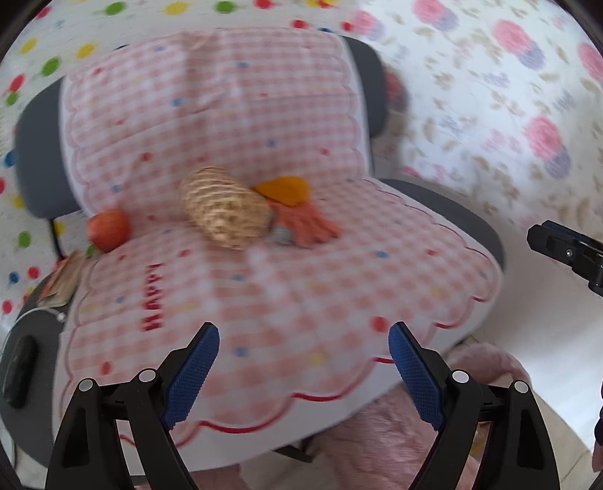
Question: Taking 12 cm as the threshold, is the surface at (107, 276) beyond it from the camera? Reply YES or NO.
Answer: YES

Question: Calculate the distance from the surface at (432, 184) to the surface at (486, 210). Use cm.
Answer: Close to 18.9 cm.

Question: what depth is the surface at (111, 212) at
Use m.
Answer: Estimated at 0.316 m.

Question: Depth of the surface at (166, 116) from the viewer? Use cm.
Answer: Looks like 29.6 cm.

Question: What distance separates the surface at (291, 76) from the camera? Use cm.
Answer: About 37.4 cm from the camera.

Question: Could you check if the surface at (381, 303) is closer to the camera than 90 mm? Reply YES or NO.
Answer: NO

